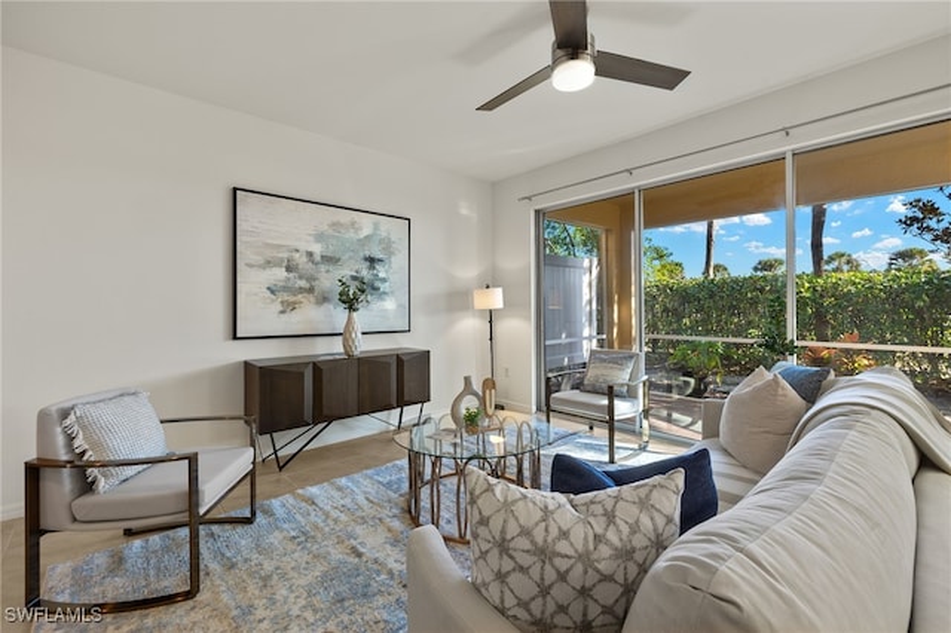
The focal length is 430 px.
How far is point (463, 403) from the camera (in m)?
2.771
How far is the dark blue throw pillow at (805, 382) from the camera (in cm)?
212.5
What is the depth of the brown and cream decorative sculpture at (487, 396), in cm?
291.2
